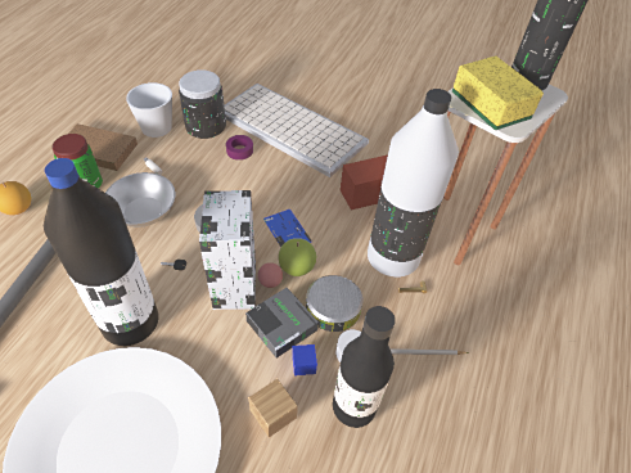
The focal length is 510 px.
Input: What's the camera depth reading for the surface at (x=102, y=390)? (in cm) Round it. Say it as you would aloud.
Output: sixty-seven centimetres
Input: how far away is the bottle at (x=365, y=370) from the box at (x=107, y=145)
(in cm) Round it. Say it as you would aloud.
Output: seventy centimetres
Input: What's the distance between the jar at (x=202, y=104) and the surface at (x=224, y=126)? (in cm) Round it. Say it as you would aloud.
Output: eight centimetres
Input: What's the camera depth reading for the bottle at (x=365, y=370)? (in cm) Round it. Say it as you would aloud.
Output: fifty-six centimetres
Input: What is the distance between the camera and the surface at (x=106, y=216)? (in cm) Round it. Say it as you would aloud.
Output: fifty-six centimetres
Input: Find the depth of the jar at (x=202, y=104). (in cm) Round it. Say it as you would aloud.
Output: ninety-six centimetres
